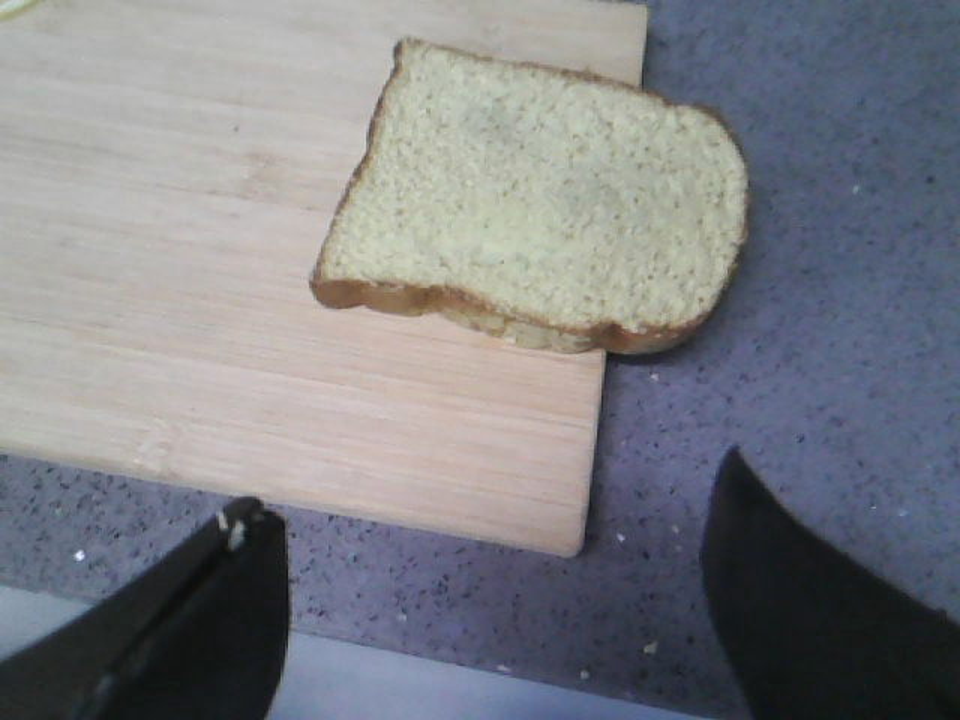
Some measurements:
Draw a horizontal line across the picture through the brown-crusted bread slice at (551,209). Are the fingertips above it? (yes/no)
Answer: No.
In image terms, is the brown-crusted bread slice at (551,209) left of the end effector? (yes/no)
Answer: No.
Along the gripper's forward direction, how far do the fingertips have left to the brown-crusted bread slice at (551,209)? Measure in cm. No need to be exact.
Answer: 16 centimeters.
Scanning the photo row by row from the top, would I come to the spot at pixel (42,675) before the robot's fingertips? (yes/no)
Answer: No.
